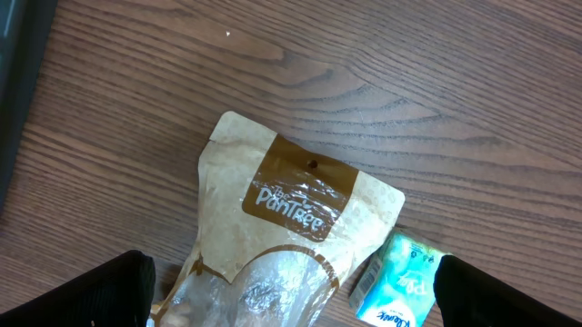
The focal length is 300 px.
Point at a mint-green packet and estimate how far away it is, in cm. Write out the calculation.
Location: (393, 294)
Edge pixels: (368, 267), (433, 303)
Span in pixels = √((433 − 368)² + (303 − 267)²) = 74 px
True span ≈ 5.5 cm
Depth = focal length × true span / span in pixels = 300 × 5.5 / 74 = 22.3 cm
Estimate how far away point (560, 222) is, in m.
0.246
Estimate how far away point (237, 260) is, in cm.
21.0
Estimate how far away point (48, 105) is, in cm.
22.7
